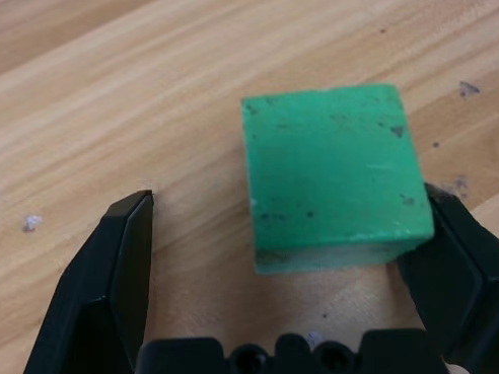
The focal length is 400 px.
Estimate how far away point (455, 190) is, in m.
0.13
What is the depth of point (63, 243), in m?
0.13
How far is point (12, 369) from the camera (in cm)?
12.1
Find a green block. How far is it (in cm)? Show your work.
Position in the image: (337, 194)
Opposite edges: (248, 186), (419, 170)
Apparent size = √((419 - 248)² + (186 - 170)²) = 172 px
Physical size ≈ 3.9 cm
Depth = focal length × physical size / apparent size = 400 × 3.9 / 172 = 9.1 cm
